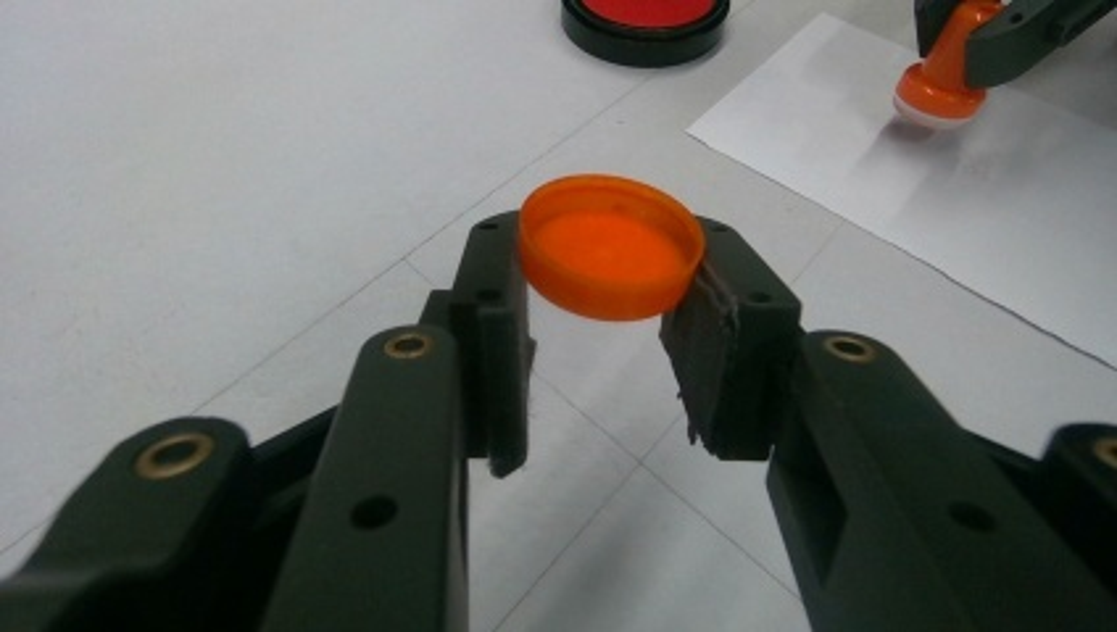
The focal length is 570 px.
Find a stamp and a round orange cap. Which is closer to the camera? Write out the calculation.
Stamp: at (939, 80), depth ≈ 18.0 cm
Round orange cap: at (607, 251), depth ≈ 9.7 cm
Comparison: 9.7 < 18.0
Answer: round orange cap
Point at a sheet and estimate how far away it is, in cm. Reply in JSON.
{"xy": [978, 214], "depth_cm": 18.4}
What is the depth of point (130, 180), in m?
0.187
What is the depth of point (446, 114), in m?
0.207
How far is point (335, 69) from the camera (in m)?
0.221
